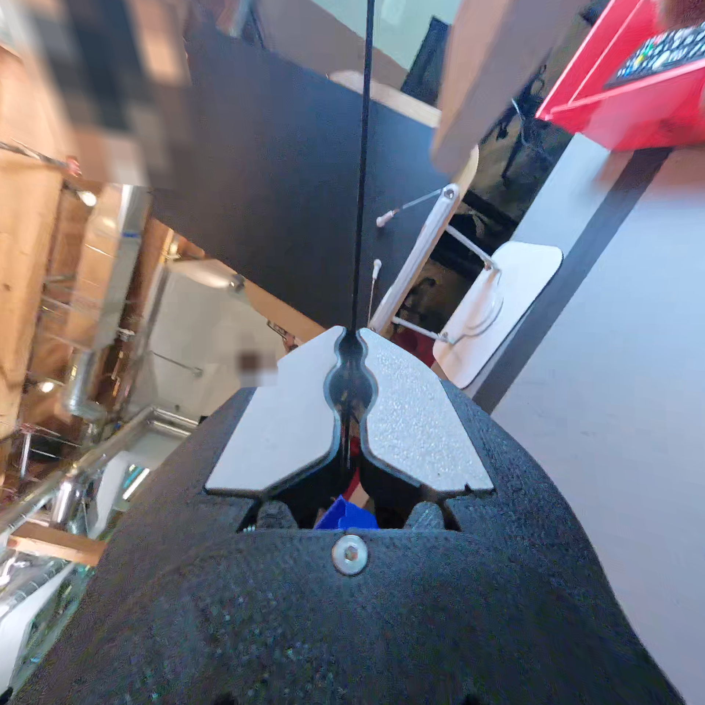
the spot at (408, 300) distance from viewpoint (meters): 3.13
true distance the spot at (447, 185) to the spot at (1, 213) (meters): 3.56
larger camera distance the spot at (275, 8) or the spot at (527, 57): spot at (275, 8)
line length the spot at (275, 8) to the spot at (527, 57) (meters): 5.58
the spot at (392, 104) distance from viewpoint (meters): 0.36
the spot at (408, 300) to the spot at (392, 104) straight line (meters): 2.83
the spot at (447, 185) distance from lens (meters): 0.35
